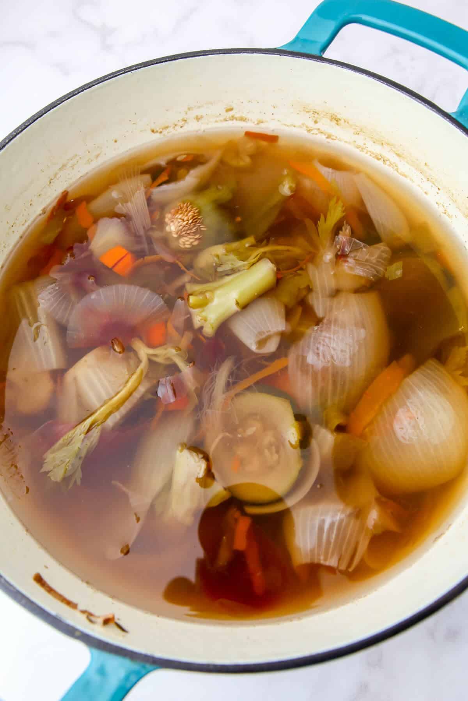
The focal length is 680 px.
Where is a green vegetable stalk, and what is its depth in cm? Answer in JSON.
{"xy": [229, 295], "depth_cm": 36.1}
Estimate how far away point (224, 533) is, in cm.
33.5
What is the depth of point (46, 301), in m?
0.366
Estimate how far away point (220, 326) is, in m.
0.364
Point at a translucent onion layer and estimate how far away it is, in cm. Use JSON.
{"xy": [340, 354], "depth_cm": 34.7}
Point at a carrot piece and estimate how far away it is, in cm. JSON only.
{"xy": [378, 395], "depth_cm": 34.8}
